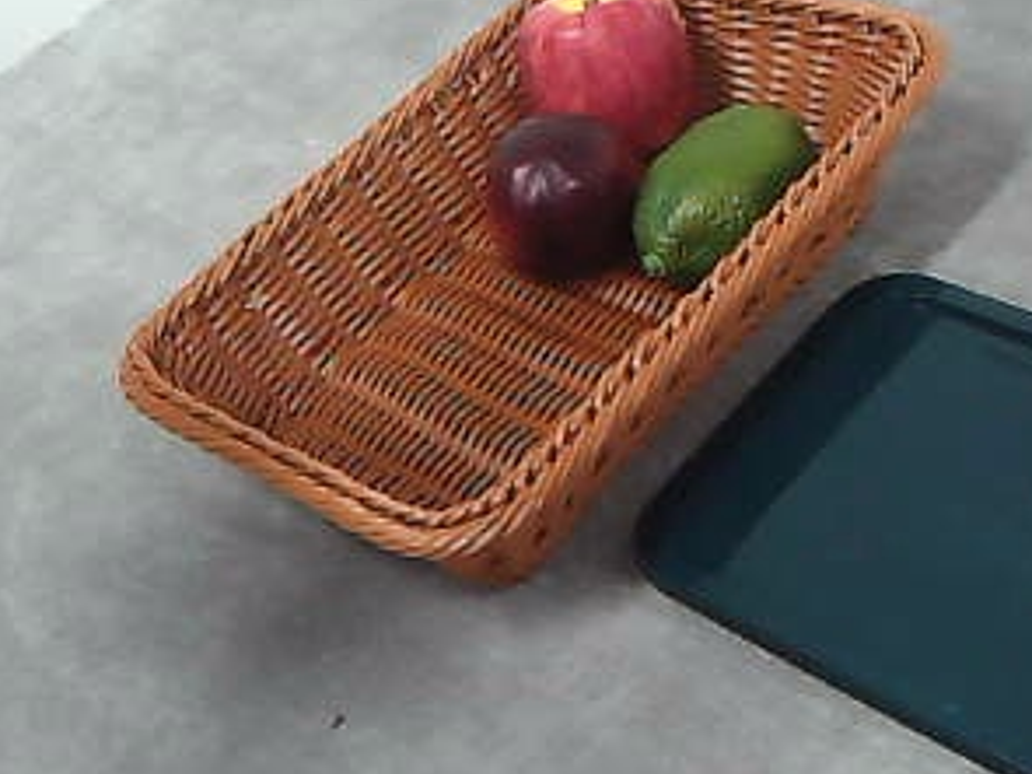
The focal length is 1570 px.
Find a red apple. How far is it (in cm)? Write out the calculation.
Pixel: (606, 40)
Edge pixels: (531, 95), (687, 43)
Span in pixels = √((687 - 531)² + (95 - 43)²) = 164 px
True span ≈ 6.4 cm
Distance from the camera = focal length · true span / span in pixels = 1570 · 6.4 / 164 = 61.3 cm
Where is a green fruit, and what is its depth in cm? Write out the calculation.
Pixel: (739, 155)
Edge pixels: (642, 255), (785, 111)
Span in pixels = √((785 - 642)² + (255 - 111)²) = 203 px
True span ≈ 7.4 cm
Distance from the camera = focal length · true span / span in pixels = 1570 · 7.4 / 203 = 57.2 cm
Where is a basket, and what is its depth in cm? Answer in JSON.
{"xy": [442, 401], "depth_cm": 59.2}
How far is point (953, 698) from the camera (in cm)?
46.4
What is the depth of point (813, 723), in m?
0.475
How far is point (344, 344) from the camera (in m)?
0.622
